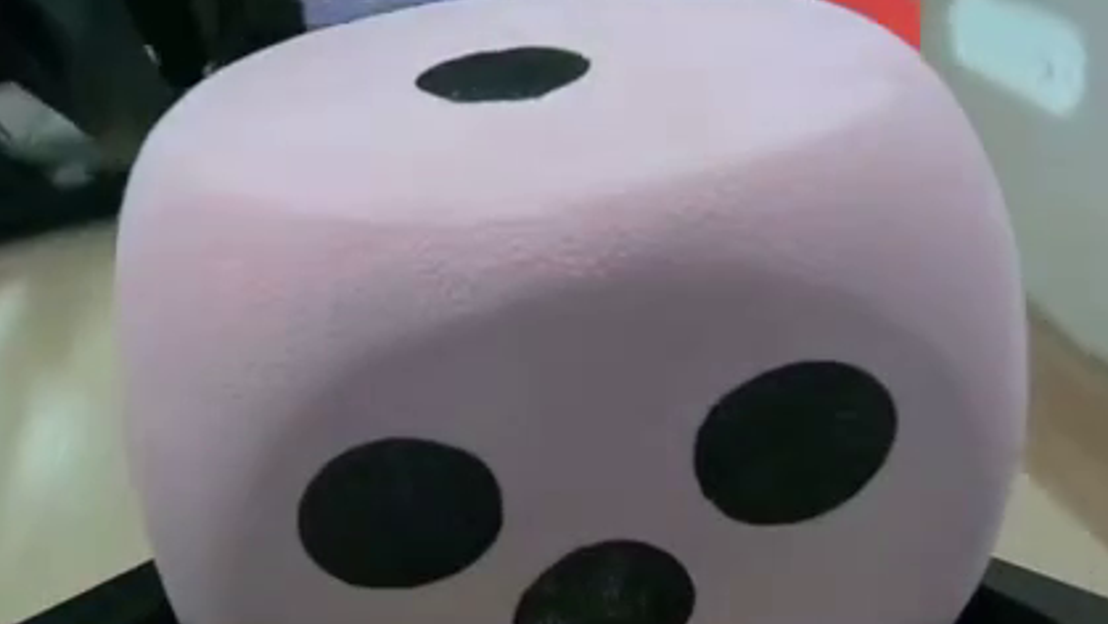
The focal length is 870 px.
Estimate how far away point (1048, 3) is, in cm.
18.1
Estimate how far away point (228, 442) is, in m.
0.063
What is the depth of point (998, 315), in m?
0.067
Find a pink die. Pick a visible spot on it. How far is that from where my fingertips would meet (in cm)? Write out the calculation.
Where the fingertips would meet: at (581, 565), depth ≈ 10.9 cm
Pink die: at (575, 392), depth ≈ 6.1 cm
Forward = object depth - fingertip depth = 6.1 - 10.9 = -4.8 cm
Right of the fingertips ≈ -0.5 cm
Down from the fingertips ≈ -2.0 cm
Total distance = √(forward² + right² + down²) = √((-4.8)² + (-0.5)² + (-2.0)²) = 5.2 cm
